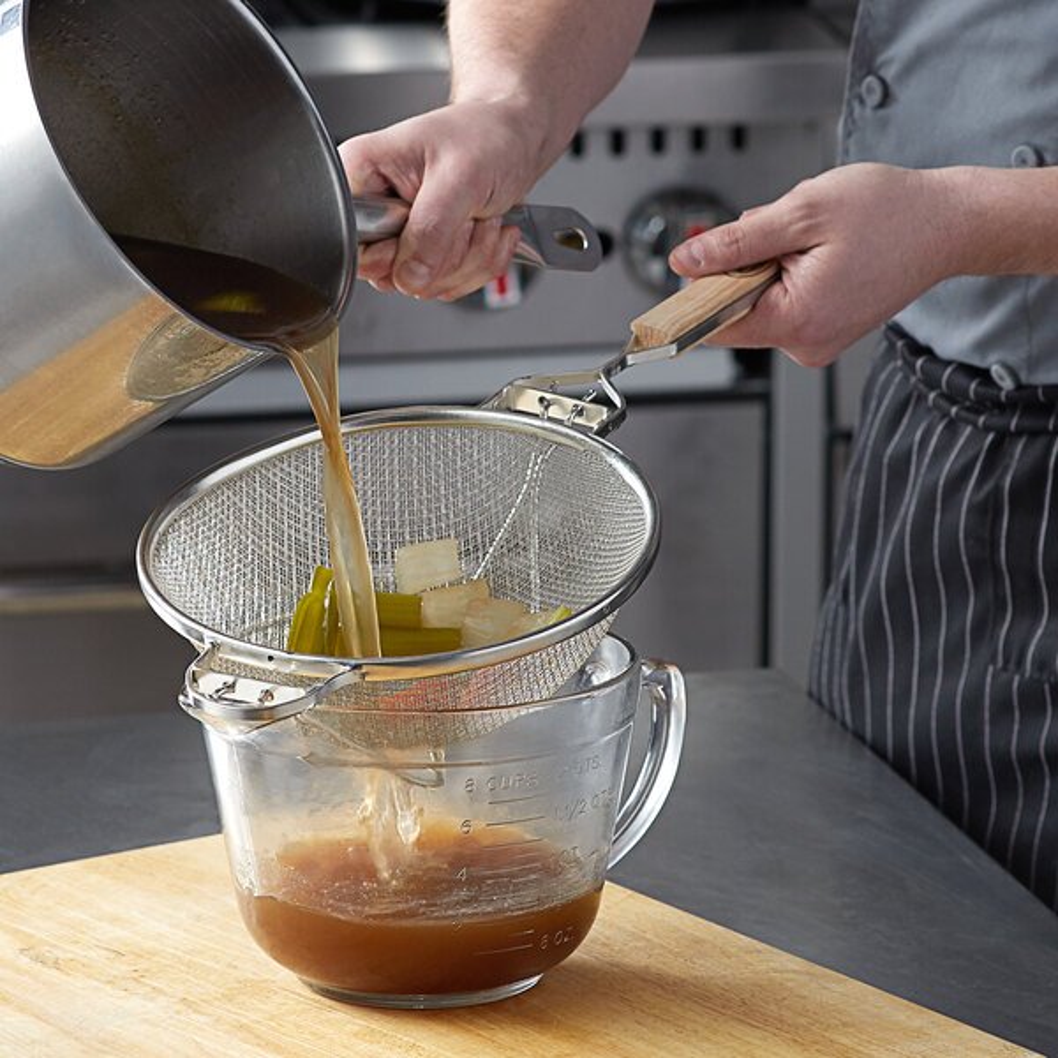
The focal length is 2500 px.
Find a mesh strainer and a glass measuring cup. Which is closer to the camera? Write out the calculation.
Mesh strainer: pixel (413, 496), depth: about 122.0 cm
Glass measuring cup: pixel (441, 834), depth: about 101.8 cm
Comparison: 101.8 < 122.0
Closer: glass measuring cup
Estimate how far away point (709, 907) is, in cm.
113.6
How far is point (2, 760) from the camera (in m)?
1.289
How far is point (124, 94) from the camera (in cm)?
102.4
